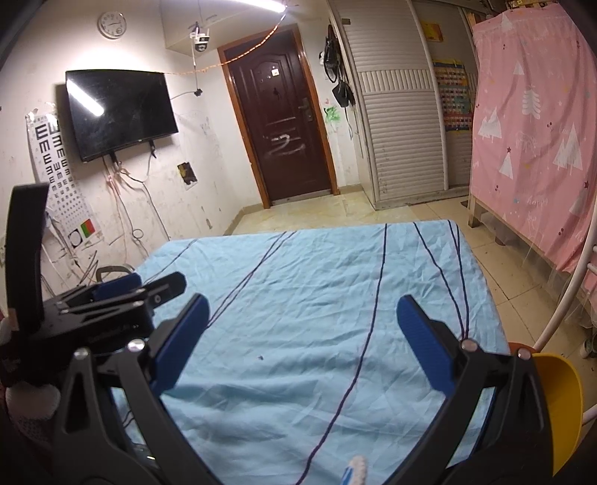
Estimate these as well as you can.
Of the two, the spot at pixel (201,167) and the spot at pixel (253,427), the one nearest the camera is the spot at pixel (253,427).
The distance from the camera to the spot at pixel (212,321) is 0.2 metres.
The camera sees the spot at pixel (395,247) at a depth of 0.3 metres.
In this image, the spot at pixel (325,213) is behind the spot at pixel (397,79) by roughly 0.8 metres.
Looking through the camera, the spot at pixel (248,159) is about 2.4 metres away.
